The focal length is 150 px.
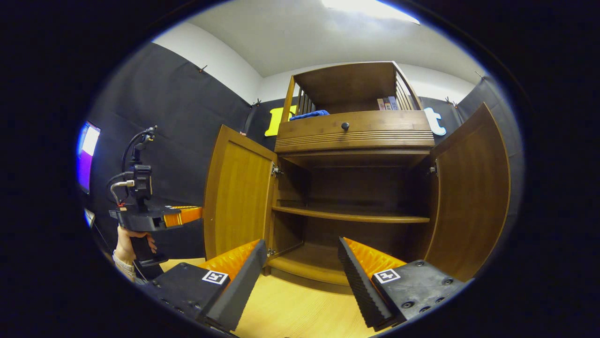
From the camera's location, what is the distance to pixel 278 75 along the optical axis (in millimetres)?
1826

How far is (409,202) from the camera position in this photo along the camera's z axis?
0.588 m

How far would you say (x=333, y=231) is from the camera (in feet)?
2.372

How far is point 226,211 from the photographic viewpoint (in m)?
0.349

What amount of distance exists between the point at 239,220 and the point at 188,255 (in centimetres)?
72.4

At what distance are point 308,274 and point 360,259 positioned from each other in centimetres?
47.4

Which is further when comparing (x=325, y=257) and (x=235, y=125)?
(x=235, y=125)

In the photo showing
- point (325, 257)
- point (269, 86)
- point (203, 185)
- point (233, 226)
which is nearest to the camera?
point (233, 226)

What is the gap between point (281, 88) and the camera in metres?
1.694

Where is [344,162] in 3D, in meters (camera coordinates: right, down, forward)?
(0.169, -0.045, 0.566)

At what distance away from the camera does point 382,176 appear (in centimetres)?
68.2

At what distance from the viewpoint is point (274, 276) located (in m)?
0.500

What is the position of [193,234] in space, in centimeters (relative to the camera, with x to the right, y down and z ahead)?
(-67.5, 44.0, 69.2)

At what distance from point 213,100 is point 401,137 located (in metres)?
1.166

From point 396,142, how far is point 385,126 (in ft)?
0.226

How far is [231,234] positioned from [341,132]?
1.555 ft

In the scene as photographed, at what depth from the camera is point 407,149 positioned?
0.344m

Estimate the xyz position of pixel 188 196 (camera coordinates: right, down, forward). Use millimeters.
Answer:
(-683, 165, 713)

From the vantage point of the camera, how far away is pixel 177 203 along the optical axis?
642 millimetres

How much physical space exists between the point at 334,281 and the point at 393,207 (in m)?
0.479

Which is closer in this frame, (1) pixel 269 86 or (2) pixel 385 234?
(2) pixel 385 234

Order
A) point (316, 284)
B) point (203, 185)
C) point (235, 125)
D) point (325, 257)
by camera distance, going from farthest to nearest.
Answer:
1. point (235, 125)
2. point (203, 185)
3. point (325, 257)
4. point (316, 284)

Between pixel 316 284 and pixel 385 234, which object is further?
pixel 385 234
